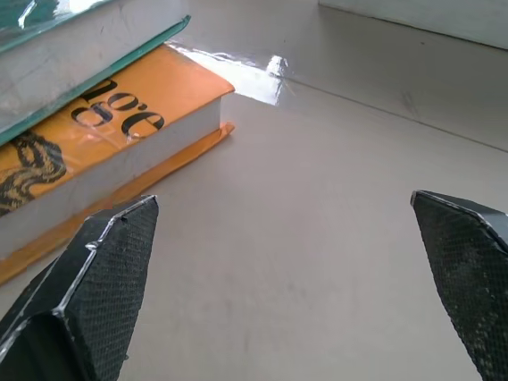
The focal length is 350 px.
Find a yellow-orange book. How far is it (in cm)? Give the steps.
Location: (129, 125)
Opposite edges: (60, 111), (108, 195)
Size in the image = sqrt((108 - 60)**2 + (195 - 111)**2) = 97 px
Physical size ~ 4.3 cm
Distance = focal length * physical size / size in the image = 350 * 4.3 / 97 = 15.5 cm
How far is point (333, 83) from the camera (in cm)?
23.6
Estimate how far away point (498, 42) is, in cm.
26.9
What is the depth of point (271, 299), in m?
0.133
